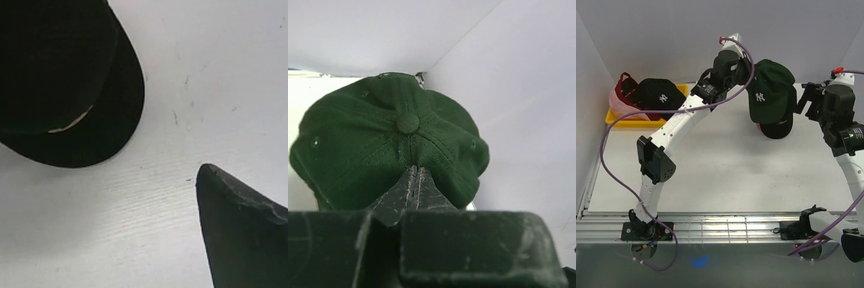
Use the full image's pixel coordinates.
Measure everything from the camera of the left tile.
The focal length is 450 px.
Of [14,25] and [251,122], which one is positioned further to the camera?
[251,122]

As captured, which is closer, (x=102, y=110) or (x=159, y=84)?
(x=102, y=110)

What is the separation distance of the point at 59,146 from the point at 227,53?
213mm

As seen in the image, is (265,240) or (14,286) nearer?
(265,240)

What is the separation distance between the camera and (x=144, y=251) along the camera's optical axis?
46.2 cm

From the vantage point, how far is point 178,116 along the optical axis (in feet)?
1.620

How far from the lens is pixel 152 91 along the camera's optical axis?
0.502 m

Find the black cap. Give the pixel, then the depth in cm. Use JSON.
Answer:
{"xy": [49, 34], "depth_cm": 29.4}

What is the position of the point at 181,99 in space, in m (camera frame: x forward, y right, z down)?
(0.498, 0.040, -0.049)

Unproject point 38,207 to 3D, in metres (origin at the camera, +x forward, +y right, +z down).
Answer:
(0.478, -0.115, 0.069)

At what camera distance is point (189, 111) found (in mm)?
494

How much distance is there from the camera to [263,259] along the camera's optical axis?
9.7 centimetres

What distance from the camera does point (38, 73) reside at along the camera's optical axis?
0.302 metres

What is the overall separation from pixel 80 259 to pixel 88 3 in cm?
26.9

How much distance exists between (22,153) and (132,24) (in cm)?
19.8

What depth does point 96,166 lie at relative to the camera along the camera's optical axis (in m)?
0.486

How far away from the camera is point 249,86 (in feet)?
1.633

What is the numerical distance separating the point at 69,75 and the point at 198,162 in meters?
0.209
